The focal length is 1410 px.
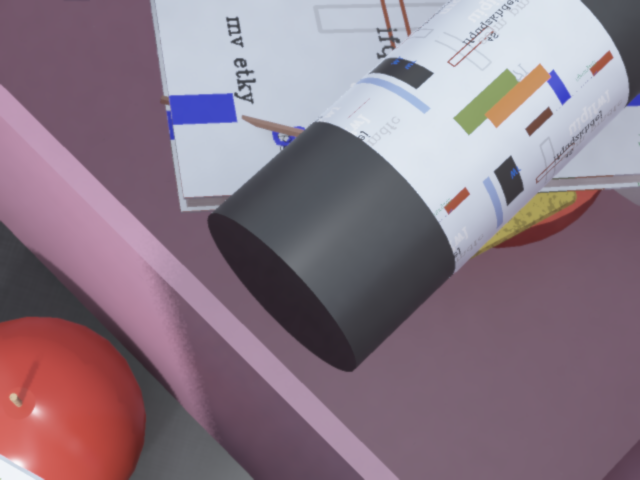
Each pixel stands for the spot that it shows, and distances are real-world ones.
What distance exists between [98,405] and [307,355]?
0.334ft

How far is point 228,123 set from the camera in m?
0.452

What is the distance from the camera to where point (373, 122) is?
388 millimetres

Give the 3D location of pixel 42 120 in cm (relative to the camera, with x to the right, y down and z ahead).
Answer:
(-11.7, -5.0, 59.6)

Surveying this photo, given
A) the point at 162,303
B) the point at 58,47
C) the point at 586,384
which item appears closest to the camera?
the point at 162,303

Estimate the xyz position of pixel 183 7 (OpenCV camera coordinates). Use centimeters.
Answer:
(-4.6, -7.8, 47.2)

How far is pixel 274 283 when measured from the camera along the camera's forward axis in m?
0.396

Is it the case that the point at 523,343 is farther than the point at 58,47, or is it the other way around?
the point at 58,47

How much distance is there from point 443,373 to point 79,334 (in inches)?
5.80

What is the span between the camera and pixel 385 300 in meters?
0.382

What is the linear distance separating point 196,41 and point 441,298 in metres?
0.167

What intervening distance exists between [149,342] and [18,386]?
0.049 meters

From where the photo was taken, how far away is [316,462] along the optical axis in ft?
1.237

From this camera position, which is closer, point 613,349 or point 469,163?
point 469,163

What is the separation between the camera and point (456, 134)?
1.266 ft

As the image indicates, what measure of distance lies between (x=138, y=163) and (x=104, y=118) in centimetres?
2.5

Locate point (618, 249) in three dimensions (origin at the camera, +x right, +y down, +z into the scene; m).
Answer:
(0.123, 0.004, 0.581)

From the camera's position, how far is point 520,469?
1.811 feet

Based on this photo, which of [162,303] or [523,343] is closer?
[162,303]

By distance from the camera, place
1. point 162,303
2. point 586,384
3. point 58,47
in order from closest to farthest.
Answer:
point 162,303 → point 586,384 → point 58,47

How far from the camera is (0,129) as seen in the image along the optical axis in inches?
15.00

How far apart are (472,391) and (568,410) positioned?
39 millimetres

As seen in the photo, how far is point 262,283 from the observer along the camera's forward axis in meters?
0.407
